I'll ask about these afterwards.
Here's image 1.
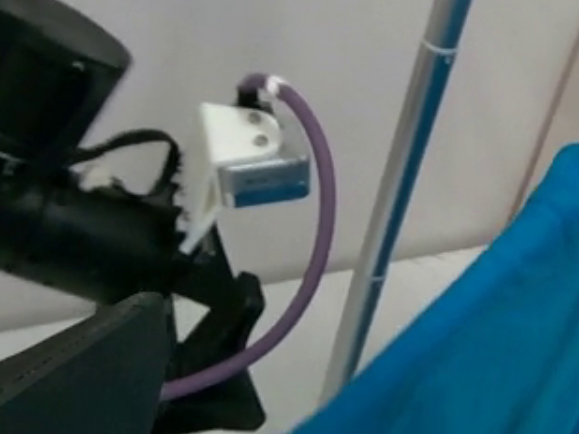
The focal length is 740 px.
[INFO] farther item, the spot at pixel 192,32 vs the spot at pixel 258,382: the spot at pixel 258,382
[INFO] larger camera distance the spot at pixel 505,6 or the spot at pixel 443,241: the spot at pixel 443,241
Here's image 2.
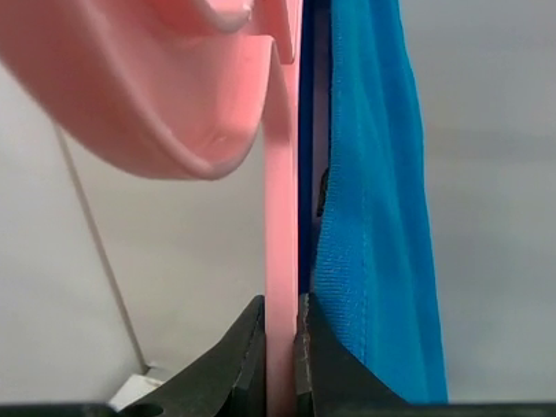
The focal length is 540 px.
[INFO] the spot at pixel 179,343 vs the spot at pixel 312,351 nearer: the spot at pixel 312,351
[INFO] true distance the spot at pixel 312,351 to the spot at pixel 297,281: 2.4 centimetres
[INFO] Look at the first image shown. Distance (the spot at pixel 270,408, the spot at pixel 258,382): 3.3 centimetres
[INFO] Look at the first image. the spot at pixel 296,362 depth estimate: 77.2 centimetres
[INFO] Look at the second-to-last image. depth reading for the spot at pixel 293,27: 66.9 centimetres
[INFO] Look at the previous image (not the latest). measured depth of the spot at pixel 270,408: 72.3 centimetres
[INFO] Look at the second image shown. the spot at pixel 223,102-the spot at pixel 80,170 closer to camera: the spot at pixel 223,102
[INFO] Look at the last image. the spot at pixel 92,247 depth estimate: 68.9 centimetres
